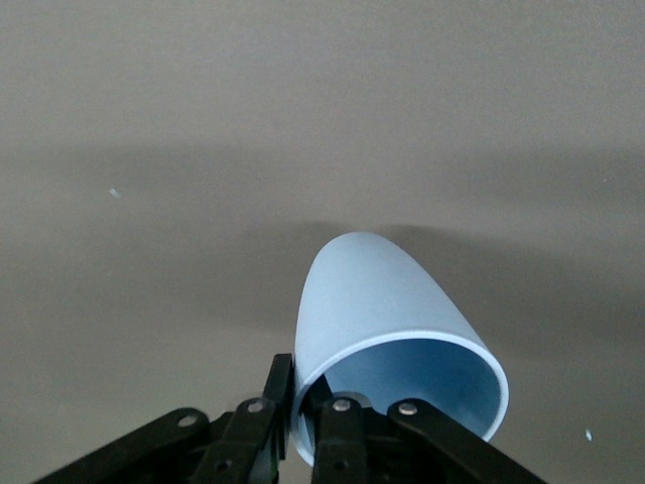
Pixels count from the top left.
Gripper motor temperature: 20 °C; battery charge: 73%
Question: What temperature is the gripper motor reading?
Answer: 20 °C

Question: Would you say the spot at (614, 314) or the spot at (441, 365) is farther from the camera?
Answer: For the spot at (614, 314) versus the spot at (441, 365), the deeper object is the spot at (614, 314).

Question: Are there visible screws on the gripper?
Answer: Yes, there are.

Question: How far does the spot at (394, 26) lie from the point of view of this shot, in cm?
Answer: The estimated depth of the spot at (394, 26) from the camera is 21.8cm.

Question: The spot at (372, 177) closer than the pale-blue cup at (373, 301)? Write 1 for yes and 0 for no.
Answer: 0

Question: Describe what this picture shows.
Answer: A black robotic gripper is holding a pale-blue cup by its rim, above a plain grey-beige surface with soft shadows.

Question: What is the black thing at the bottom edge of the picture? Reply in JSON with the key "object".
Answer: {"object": "robot gripper"}

